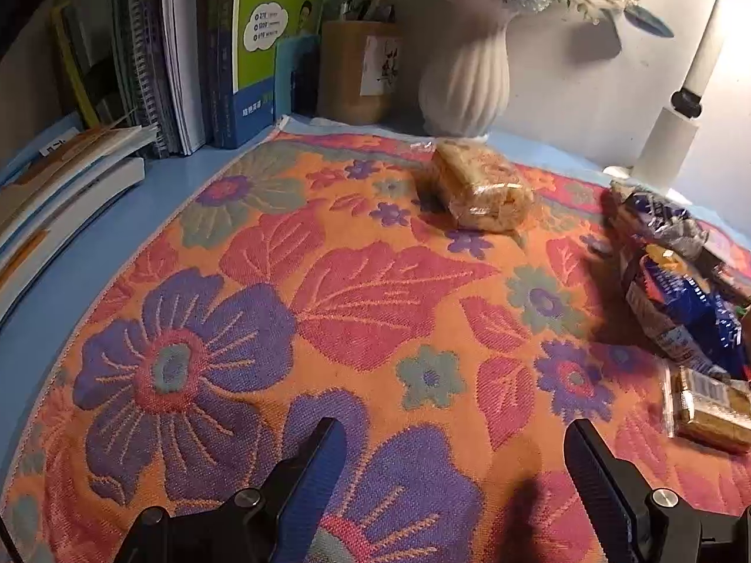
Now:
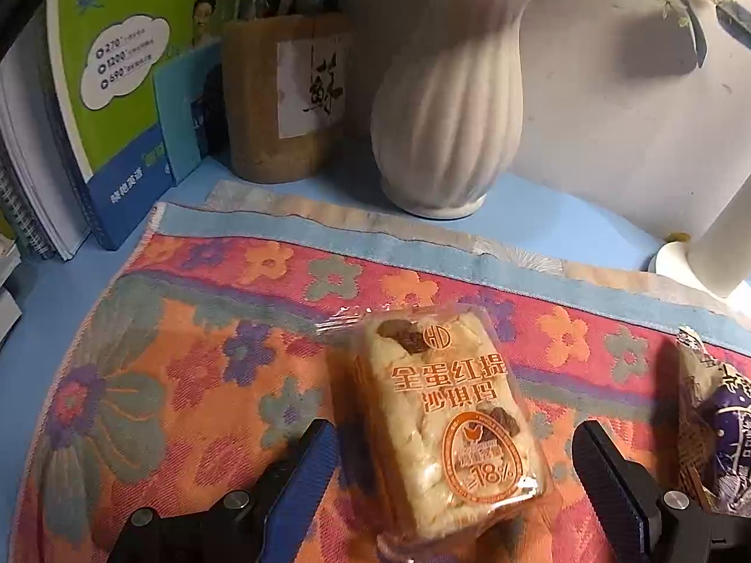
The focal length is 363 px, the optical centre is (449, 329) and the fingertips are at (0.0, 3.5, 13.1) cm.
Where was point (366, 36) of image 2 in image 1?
[412, 41]
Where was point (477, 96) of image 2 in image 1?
[484, 68]
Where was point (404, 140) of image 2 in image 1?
[442, 96]
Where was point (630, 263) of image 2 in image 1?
[588, 170]
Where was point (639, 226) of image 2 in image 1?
[597, 164]
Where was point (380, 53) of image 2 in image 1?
[420, 51]
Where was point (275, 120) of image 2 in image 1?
[359, 83]
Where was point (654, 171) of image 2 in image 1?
[602, 124]
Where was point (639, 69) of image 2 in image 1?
[582, 57]
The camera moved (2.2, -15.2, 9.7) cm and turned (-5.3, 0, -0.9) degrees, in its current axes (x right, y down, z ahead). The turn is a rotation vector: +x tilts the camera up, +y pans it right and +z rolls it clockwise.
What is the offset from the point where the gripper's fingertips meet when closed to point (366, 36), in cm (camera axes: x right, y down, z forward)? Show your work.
Same point in image 1: (412, 41)
Lens distortion: too large to triangulate
Depth ≈ 19.1 cm
Right of the camera ≈ -5.9 cm
Down from the camera ≈ -21.0 cm
Offset = (right, down, depth) - fingertips = (-5.9, -21.0, 19.1) - (0.0, 3.5, 13.1) = (-5.9, -24.5, 6.0) cm
Between the fingers? no
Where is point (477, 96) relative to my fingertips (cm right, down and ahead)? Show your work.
Same point in image 1: (484, 68)
Lens distortion: too large to triangulate
Depth ≈ 15.8 cm
Right of the camera ≈ 1.4 cm
Down from the camera ≈ -12.0 cm
Offset = (right, down, depth) - fingertips = (1.4, -12.0, 15.8) - (0.0, 3.5, 13.1) = (1.4, -15.5, 2.7) cm
Between the fingers? no
